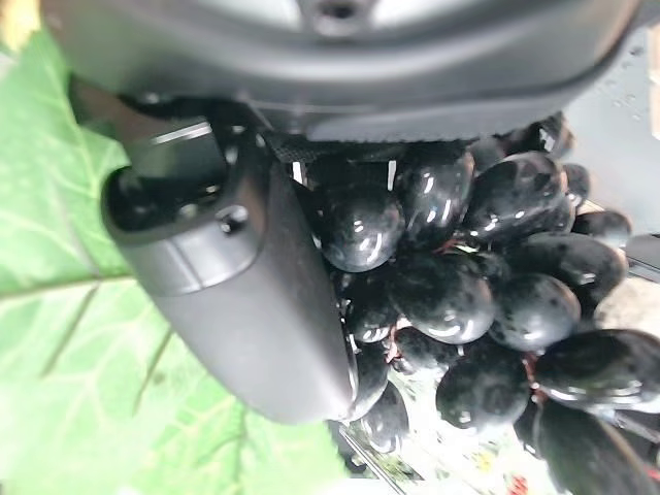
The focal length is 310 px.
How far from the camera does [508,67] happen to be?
47 millimetres

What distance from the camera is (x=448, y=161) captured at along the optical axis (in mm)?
77

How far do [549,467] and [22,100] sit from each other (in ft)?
0.844

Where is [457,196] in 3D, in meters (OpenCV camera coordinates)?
(0.033, -0.015, 0.079)

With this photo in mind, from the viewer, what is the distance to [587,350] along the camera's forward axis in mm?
87

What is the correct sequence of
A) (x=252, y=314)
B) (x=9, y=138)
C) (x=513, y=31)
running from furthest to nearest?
(x=9, y=138) > (x=252, y=314) > (x=513, y=31)

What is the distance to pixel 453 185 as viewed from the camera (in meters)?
0.078

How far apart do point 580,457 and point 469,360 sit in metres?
0.035

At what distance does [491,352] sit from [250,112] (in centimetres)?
9.3

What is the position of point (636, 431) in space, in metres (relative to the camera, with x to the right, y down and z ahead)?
(0.080, 0.046, 0.079)

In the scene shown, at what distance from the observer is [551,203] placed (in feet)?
0.302

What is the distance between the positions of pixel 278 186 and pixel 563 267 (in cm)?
8.9

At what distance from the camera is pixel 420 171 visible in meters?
0.079

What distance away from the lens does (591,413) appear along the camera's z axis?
86mm

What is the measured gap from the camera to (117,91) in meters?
0.056

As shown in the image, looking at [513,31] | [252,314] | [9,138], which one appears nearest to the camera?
[513,31]

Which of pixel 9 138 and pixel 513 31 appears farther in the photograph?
pixel 9 138

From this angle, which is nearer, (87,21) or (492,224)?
(87,21)

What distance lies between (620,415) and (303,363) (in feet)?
0.278

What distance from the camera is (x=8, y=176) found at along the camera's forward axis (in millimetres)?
152

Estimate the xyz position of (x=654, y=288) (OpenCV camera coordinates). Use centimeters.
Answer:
(9.1, 0.9, 8.5)

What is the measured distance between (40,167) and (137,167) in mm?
150

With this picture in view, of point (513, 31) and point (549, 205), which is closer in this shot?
point (513, 31)
